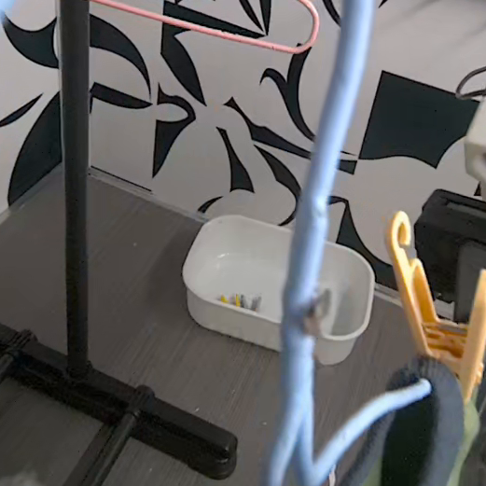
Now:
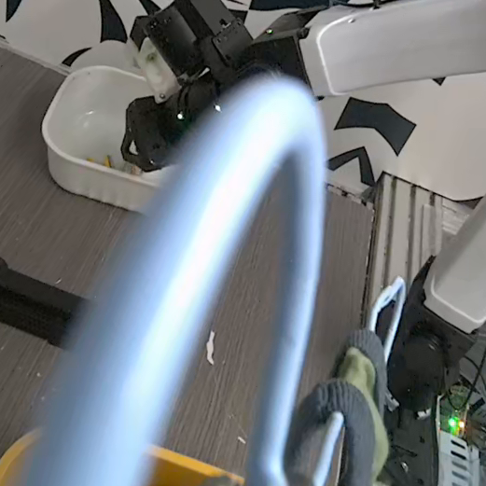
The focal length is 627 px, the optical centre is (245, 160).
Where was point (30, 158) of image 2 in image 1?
[172, 297]
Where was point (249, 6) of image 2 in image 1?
[358, 156]
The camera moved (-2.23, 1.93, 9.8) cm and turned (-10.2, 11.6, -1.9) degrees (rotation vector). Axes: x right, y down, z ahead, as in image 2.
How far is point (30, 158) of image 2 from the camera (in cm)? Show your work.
Same point in image 1: (172, 297)
Lens distortion: small, but non-square pixels can throw off triangulation
Estimated depth: about 73.6 cm
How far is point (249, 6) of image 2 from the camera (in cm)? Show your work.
Same point in image 1: (358, 156)
Lens distortion: small, but non-square pixels can throw off triangulation
Estimated depth: about 79.1 cm
